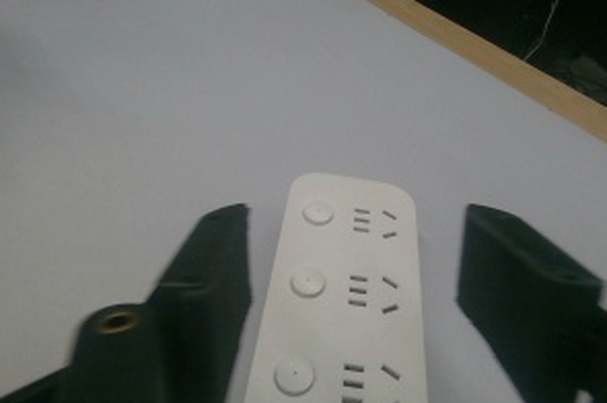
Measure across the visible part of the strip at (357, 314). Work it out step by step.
Physical span ≈ 6.6 cm
Edges: (264, 314), (420, 314)
Span in pixels = 420 - 264 = 156 px
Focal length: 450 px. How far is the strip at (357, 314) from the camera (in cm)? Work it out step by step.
Distance from the camera = focal length * physical span / span in pixels = 450 * 6.6 / 156 = 19.0 cm
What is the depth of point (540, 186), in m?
0.315
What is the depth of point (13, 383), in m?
0.184
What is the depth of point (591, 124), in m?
0.381
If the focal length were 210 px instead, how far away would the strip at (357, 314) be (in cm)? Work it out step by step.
Distance from the camera = focal length * physical span / span in pixels = 210 * 6.6 / 156 = 8.9 cm
